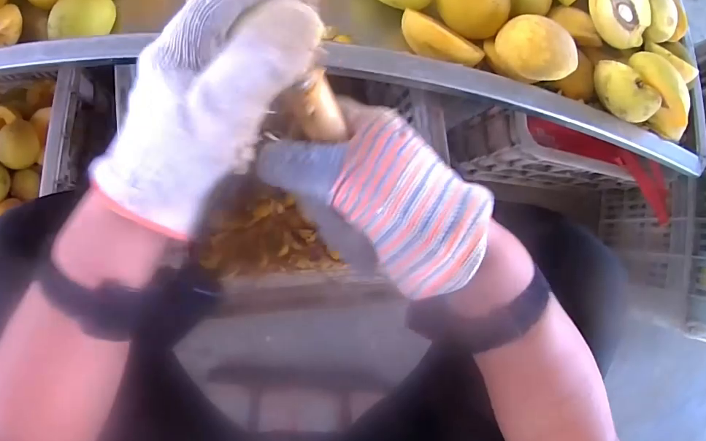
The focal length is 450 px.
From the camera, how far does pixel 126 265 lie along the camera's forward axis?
218mm

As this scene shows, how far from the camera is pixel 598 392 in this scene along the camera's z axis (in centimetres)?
26.2

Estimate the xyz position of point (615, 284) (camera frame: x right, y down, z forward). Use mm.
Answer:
(466, 86, 680)

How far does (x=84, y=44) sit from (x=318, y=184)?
0.221 metres

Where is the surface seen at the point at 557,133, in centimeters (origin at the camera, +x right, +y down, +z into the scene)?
(32.4, -14.2, 64.1)

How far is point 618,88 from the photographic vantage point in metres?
0.330

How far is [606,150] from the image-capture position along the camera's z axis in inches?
22.86

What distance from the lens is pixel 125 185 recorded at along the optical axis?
0.196 m

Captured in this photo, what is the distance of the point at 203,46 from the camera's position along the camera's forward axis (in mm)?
188

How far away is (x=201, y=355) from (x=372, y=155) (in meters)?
0.583

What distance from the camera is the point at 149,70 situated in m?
0.192

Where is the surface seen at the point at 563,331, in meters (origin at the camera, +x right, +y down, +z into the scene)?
(0.137, 0.063, 0.257)

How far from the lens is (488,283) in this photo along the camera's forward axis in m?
0.246

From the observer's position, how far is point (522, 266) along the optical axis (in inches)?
9.84

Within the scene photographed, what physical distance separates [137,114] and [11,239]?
0.169 m
